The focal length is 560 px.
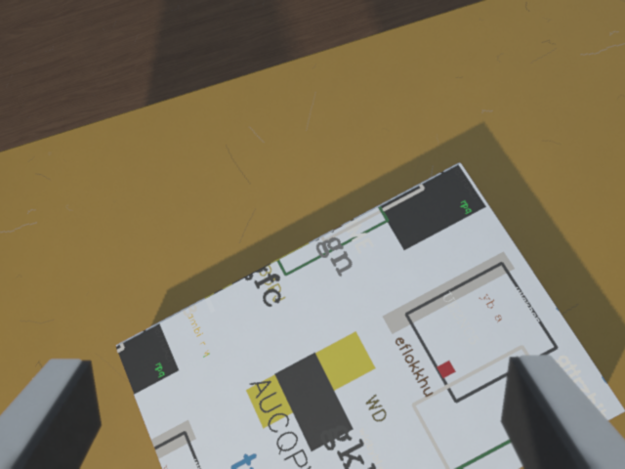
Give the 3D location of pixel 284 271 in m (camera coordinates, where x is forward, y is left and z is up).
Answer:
(0.301, 0.015, -0.020)

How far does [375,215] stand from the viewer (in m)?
0.303

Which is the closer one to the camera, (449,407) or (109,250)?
(449,407)

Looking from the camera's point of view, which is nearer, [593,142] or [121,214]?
[593,142]

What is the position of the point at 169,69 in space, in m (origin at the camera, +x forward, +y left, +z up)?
(1.342, 0.341, 0.392)

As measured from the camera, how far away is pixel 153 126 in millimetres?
373

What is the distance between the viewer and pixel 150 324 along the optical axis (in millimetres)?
335

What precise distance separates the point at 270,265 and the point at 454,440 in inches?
4.96

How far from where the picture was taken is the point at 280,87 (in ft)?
1.209

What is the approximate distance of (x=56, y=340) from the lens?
340 mm

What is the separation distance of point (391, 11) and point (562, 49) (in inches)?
40.89

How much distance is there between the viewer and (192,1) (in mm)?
1388

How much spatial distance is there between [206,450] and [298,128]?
196 mm

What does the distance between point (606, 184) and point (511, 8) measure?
129 millimetres

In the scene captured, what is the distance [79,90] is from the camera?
135.9cm

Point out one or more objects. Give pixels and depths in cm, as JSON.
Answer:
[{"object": "book", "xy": [359, 348], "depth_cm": 28.5}]

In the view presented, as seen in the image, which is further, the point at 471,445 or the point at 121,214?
the point at 121,214

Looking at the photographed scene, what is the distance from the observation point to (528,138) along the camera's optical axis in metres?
0.337
